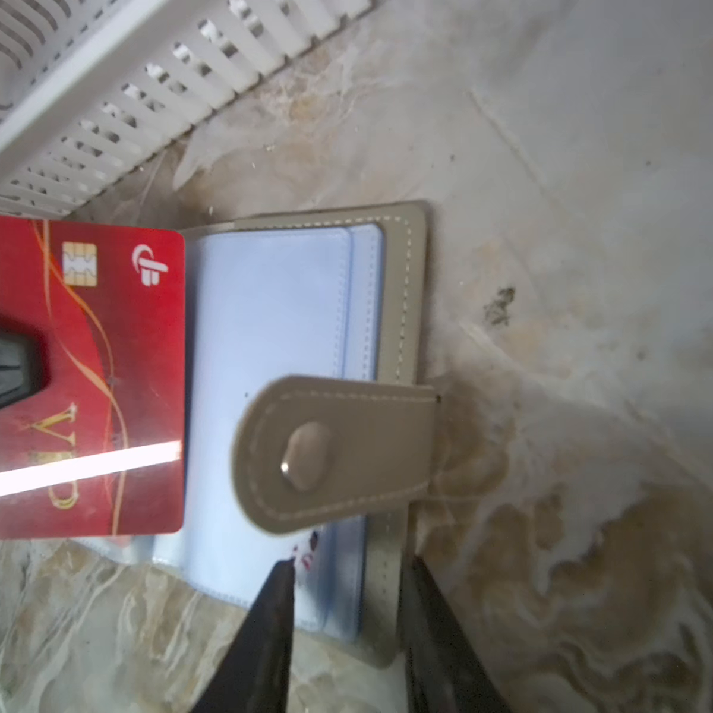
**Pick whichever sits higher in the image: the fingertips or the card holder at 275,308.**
The card holder at 275,308.

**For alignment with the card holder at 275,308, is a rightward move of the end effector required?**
No.

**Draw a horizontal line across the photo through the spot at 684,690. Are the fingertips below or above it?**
Above.

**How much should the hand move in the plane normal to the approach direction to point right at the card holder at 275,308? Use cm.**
2.1cm to the left; 5.0cm up.

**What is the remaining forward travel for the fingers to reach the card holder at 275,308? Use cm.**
4.0cm.

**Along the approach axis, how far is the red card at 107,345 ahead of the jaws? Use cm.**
4.1cm.

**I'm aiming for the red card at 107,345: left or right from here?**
Left.

